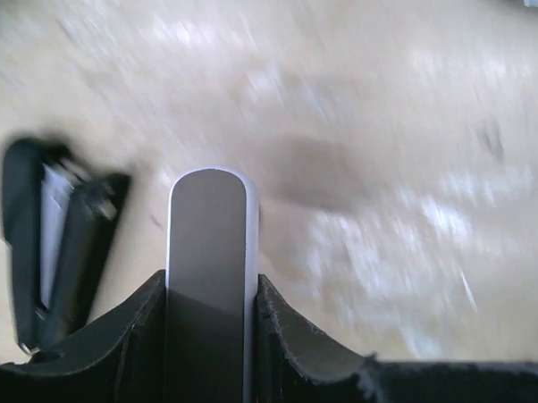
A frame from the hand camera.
**Do you know how wide the black stapler is?**
Approx. 5.8 cm

**the depth at the black stapler?**
Approx. 20.4 cm

